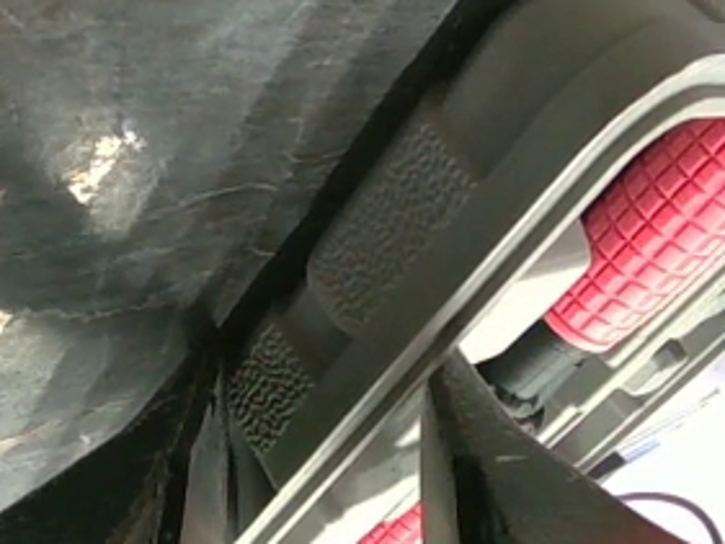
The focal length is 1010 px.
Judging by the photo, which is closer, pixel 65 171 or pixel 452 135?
pixel 65 171

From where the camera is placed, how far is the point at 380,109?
123 millimetres

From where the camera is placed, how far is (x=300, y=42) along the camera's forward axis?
0.102 m

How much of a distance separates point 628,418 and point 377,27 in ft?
0.793

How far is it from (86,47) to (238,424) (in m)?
0.072

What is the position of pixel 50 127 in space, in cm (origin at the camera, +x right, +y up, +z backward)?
(-2.8, 1.3, -8.9)

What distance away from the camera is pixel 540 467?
97 millimetres

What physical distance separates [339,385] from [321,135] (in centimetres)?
3.2

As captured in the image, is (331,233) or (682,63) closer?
(682,63)

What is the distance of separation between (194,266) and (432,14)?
0.042 meters

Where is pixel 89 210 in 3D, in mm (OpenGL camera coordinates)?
(-28, 6, -103)

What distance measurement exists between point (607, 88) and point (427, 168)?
2.5cm

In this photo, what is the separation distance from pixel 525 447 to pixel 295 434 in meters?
0.041

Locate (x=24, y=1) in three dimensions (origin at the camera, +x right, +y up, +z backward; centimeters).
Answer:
(-2.6, 2.1, -7.6)

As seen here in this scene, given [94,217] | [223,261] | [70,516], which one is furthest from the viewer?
[223,261]

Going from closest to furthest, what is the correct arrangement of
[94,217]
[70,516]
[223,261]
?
[70,516] → [94,217] → [223,261]

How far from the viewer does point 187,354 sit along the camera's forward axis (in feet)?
0.470

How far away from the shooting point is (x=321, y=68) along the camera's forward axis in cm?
10.8

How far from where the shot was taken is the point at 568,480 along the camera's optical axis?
93 mm

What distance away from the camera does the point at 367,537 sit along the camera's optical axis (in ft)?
0.797

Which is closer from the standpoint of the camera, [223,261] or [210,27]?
[210,27]

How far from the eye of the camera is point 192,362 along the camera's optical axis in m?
0.133

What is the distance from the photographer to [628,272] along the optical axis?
0.178m
